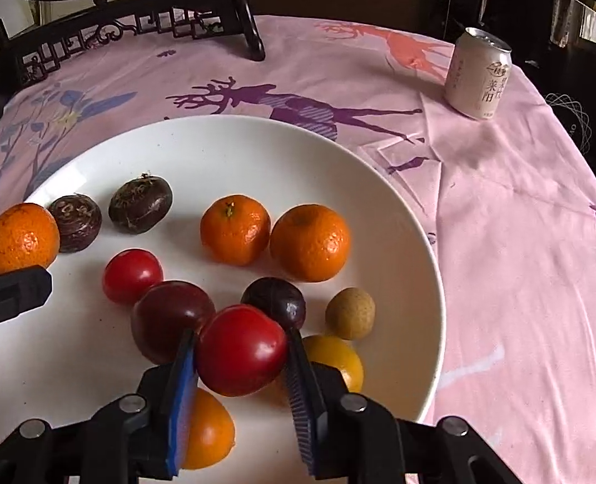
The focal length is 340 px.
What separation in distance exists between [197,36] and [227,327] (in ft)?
1.428

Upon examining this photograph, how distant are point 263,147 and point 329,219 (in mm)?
89

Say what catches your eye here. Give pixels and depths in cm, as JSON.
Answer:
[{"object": "dark carved screen stand", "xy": [115, 29], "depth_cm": 34.5}, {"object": "drink can", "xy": [477, 75], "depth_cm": 28.2}, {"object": "red tomato", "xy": [242, 349], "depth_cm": 10.0}, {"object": "dark plum", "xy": [168, 315], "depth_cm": 13.1}]

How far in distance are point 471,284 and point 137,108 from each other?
0.320 m

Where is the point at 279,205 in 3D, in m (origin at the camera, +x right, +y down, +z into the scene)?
(-0.012, -0.023, 0.215)

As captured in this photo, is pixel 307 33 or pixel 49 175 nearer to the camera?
pixel 49 175

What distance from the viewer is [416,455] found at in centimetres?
6.6

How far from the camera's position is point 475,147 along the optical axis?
275mm

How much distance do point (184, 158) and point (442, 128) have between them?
23.3 centimetres

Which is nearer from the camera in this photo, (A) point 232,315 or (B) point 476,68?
(A) point 232,315

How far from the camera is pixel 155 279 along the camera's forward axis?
16.0 cm

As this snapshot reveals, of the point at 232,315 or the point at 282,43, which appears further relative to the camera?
the point at 282,43

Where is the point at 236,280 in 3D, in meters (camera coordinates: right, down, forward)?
(-0.033, 0.021, 0.183)

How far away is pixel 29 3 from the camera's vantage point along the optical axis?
0.813 metres

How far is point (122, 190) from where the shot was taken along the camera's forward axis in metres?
0.188

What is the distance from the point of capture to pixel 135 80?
13.02 inches

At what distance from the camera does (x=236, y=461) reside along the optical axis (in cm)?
12.8

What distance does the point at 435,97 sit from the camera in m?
0.335
